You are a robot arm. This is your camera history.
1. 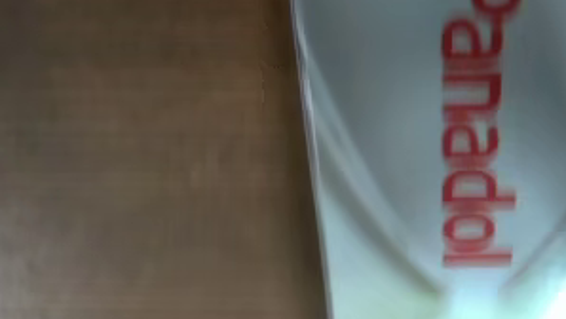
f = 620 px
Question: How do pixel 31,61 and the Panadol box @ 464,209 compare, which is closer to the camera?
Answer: Panadol box @ 464,209

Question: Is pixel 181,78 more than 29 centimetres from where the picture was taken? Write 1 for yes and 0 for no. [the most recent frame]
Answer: 0

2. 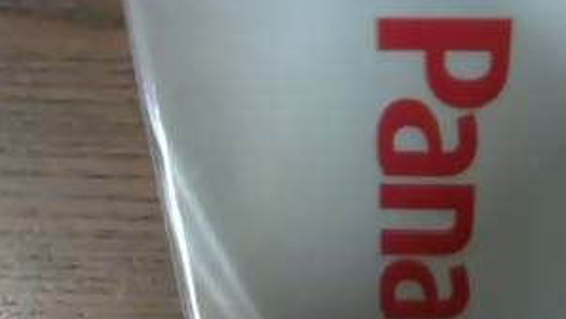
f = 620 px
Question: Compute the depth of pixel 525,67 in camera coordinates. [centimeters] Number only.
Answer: 5.2

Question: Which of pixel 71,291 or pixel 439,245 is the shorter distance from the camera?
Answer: pixel 439,245

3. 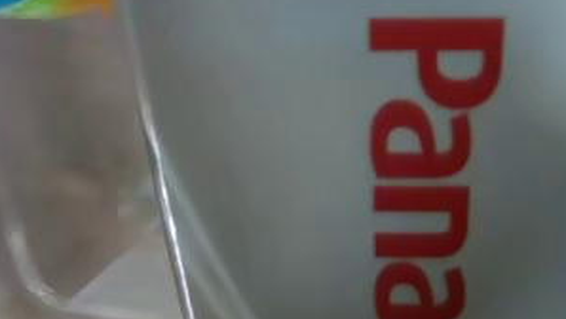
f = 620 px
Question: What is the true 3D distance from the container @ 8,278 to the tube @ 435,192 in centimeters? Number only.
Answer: 40.0

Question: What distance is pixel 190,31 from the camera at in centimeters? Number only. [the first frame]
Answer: 11.7

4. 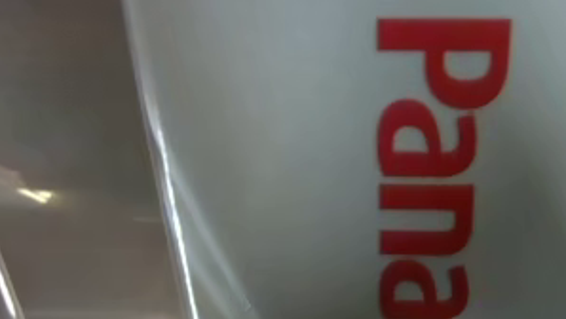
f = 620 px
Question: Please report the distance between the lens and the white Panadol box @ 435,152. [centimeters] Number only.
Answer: 5.4

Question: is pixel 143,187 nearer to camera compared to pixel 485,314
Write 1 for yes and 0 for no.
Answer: 0

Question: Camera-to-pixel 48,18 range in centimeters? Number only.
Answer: 15.6

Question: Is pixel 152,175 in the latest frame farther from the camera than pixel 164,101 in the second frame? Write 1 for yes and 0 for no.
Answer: 1

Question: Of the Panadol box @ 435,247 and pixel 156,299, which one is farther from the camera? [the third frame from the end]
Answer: pixel 156,299

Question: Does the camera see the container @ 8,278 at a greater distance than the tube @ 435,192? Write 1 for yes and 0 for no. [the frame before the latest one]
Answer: 1

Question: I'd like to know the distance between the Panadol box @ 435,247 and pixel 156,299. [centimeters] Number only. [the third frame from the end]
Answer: 5.0

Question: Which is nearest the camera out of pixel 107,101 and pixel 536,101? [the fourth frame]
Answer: pixel 536,101

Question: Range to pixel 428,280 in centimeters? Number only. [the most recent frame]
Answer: 5.8

